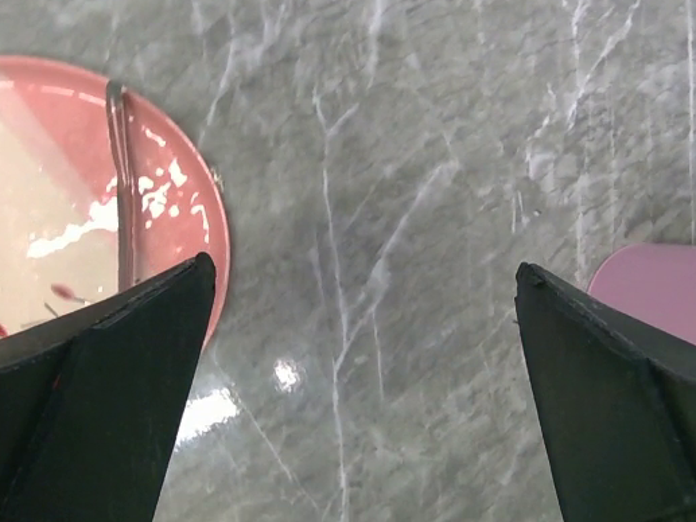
approach-axis distance from the jaw tips to the round plate at (38, 178)	4.2 inches
sideways alignment to the round plate at (38, 178)	left 7.1 inches
